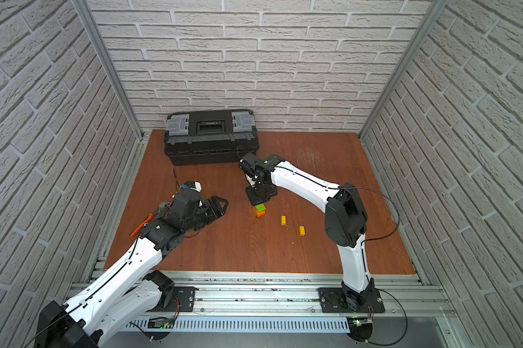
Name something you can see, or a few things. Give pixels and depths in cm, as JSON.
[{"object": "black plastic toolbox", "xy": [221, 135], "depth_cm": 98.3}]
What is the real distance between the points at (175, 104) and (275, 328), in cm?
97.7
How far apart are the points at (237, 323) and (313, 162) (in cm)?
73.4
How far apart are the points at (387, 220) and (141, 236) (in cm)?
91.1
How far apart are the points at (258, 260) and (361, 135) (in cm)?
85.6
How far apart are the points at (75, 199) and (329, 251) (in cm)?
91.2
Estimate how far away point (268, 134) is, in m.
1.24
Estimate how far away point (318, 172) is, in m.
1.09
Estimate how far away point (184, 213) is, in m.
0.58
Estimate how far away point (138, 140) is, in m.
1.26
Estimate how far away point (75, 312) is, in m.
0.41
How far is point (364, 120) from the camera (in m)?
1.20
